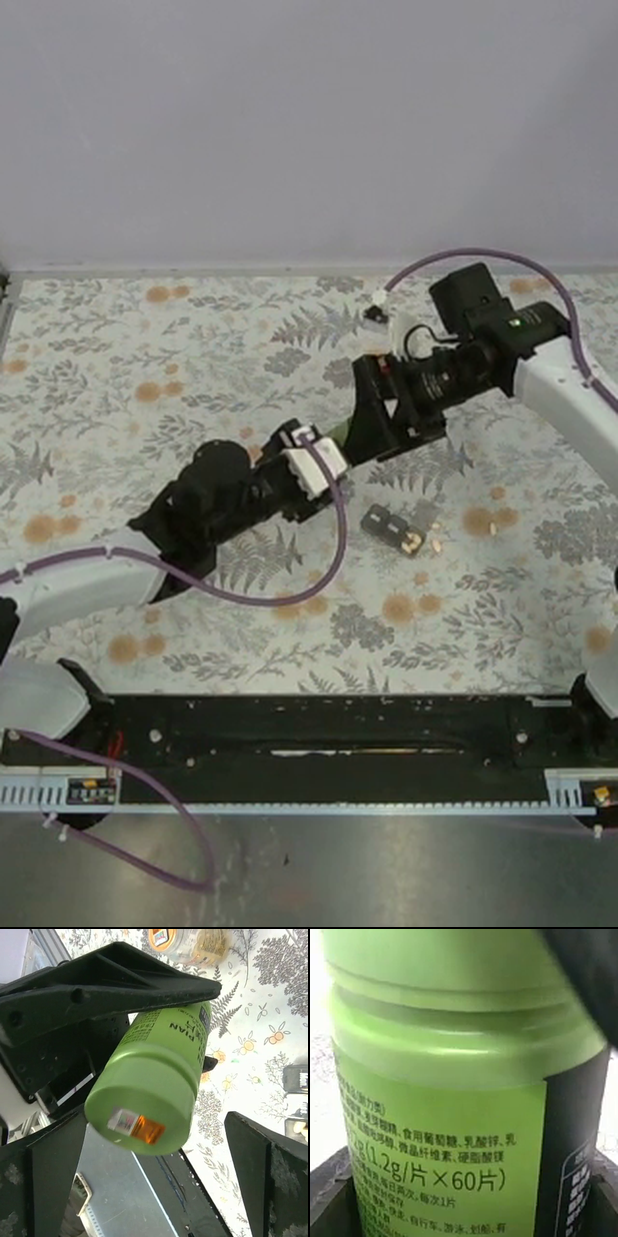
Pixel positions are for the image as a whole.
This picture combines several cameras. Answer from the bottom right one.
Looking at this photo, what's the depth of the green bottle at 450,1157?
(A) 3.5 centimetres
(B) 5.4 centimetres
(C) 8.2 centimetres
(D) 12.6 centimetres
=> C
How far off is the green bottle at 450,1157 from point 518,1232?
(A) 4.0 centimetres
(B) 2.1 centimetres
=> B
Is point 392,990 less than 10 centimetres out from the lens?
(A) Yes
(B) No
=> A
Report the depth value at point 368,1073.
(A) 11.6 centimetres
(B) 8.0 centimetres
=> B
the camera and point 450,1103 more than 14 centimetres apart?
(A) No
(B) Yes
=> A
